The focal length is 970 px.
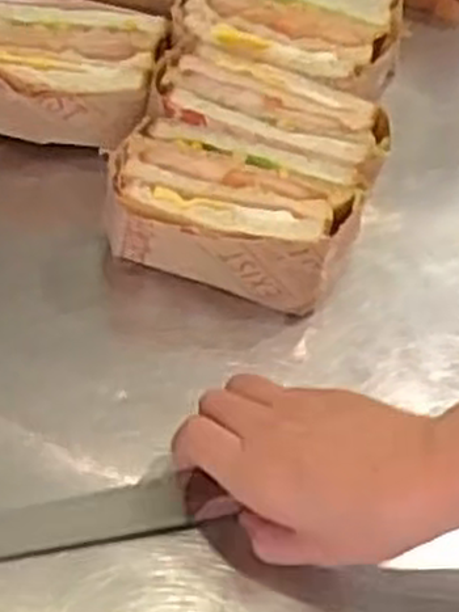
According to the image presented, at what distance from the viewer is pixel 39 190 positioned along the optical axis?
2.041 feet

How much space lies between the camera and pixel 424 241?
613 mm

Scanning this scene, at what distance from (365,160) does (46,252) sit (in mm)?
190

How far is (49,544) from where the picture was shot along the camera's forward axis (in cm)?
46.9

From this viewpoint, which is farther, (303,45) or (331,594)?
(303,45)

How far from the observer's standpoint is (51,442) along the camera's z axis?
0.511 m

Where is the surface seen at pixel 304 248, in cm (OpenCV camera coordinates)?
(3.8, -2.8, 52.0)

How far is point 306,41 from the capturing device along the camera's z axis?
61.1cm

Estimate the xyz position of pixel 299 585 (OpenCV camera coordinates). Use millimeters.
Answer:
(35, 138, 473)

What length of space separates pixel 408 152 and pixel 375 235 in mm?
75

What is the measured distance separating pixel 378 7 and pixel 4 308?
0.963ft

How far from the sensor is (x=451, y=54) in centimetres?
71.1

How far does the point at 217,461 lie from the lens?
450 millimetres

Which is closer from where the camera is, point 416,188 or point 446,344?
point 446,344

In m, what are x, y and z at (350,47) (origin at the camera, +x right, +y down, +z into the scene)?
(0.068, -0.148, 0.609)

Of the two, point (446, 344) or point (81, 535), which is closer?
point (81, 535)

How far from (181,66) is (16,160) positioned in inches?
5.00

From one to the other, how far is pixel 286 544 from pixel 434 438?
9.2cm

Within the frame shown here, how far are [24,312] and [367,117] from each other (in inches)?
8.83

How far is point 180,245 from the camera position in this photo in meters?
0.535

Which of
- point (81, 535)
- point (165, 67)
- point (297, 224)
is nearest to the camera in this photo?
point (81, 535)

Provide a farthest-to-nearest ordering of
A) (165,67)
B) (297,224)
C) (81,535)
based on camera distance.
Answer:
(165,67) → (297,224) → (81,535)

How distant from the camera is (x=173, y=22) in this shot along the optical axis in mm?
616
